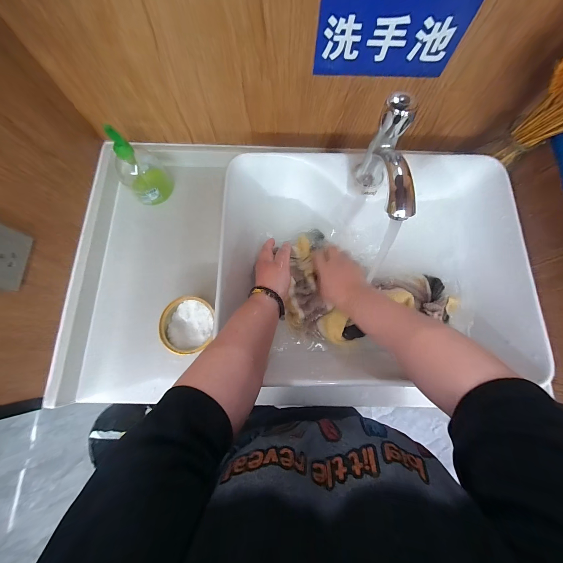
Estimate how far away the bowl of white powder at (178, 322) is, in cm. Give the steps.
Opposite edges: (186, 296), (186, 355)
True size ≈ 10.6 cm
Size in the image = 355 − 296 = 59 px
Focal length ≈ 260 px
Depth = focal length × true size / size in the image = 260 × 10.6 / 59 = 46.7 cm
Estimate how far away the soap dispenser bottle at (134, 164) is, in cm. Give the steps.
Opposite edges: (103, 126), (169, 196)
True size ≈ 18.8 cm
Size in the image = √((169 − 103)² + (196 − 126)²) = 96 px
Depth = focal length × true size / size in the image = 260 × 18.8 / 96 = 50.9 cm
